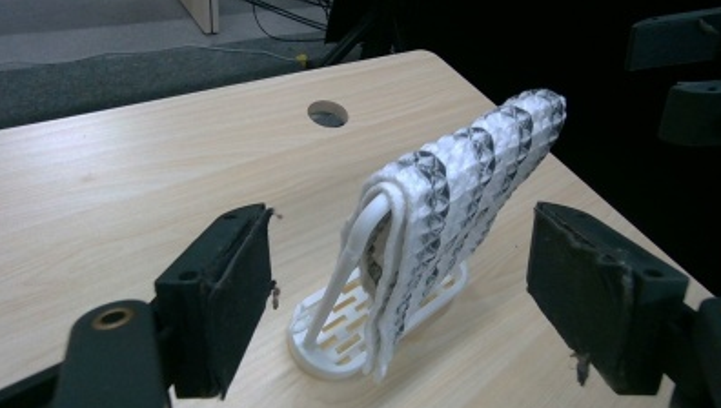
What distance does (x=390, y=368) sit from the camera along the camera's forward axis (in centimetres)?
30.3

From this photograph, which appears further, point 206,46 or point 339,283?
point 206,46

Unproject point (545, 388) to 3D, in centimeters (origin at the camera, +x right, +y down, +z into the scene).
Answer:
(15.2, 15.2, 32.2)

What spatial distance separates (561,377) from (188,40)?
5.329 feet

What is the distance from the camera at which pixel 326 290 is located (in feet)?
0.653

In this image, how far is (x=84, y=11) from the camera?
4.808 ft

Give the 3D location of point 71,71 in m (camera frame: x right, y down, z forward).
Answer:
(-0.916, -0.420, 1.261)

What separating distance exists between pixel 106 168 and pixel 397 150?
0.290 meters

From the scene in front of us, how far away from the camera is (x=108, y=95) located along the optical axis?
1.239 meters

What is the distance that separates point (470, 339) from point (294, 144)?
0.259 m

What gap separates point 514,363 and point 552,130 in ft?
0.688

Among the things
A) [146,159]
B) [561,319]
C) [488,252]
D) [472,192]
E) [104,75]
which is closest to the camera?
[561,319]

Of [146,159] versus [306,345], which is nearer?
[306,345]

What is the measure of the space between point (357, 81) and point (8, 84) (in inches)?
48.14

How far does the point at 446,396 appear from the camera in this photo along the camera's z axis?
0.300 meters

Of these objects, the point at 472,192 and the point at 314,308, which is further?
the point at 314,308

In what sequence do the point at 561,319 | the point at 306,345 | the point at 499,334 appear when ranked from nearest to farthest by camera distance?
1. the point at 561,319
2. the point at 306,345
3. the point at 499,334

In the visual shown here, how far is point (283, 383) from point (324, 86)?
355mm

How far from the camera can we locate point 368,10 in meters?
1.359

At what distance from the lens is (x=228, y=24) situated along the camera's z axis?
1.623m

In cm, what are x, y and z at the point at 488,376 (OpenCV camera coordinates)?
(10.4, 13.9, 31.7)

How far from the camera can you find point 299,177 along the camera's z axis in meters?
0.399

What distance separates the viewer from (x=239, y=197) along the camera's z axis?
366mm
